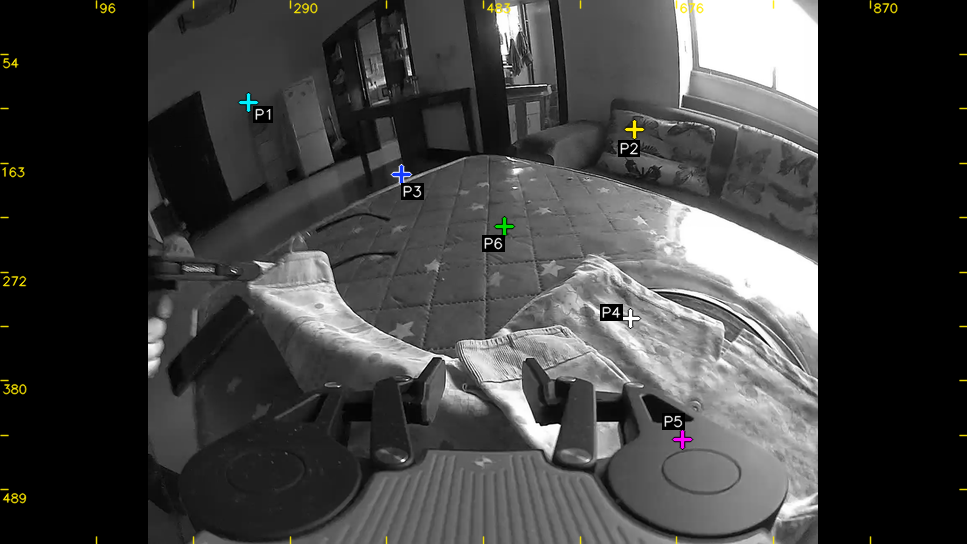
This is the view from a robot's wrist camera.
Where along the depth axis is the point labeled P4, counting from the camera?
The camera is 0.25m from the point labeled P4.
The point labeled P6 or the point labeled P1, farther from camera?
The farther one is the point labeled P1.
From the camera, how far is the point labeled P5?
Somewhere near 0.05m.
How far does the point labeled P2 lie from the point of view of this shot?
That's 1.39m.
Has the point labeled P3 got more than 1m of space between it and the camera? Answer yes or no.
Yes
